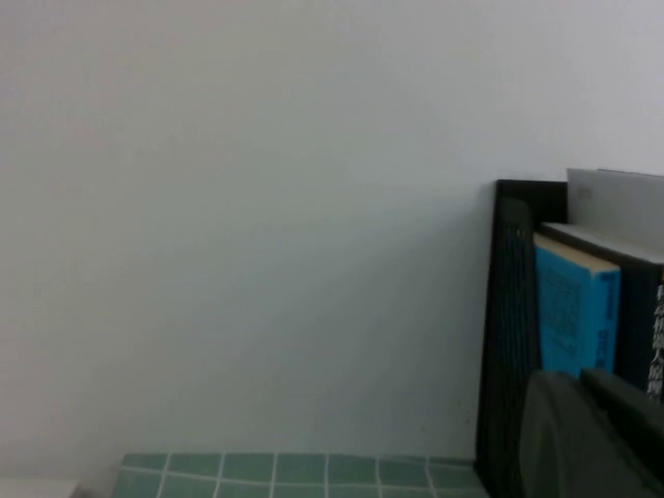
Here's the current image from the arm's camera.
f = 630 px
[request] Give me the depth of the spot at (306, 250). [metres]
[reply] Approx. 0.569 metres
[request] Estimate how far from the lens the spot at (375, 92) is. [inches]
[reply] Approx. 21.5 inches
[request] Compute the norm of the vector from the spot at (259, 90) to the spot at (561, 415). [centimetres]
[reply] Approx. 48.1 centimetres
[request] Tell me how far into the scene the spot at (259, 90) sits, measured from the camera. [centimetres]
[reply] Approx. 53.7 centimetres
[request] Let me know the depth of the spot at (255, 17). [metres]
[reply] Approx. 0.525 metres
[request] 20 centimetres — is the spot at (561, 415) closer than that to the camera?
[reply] Yes
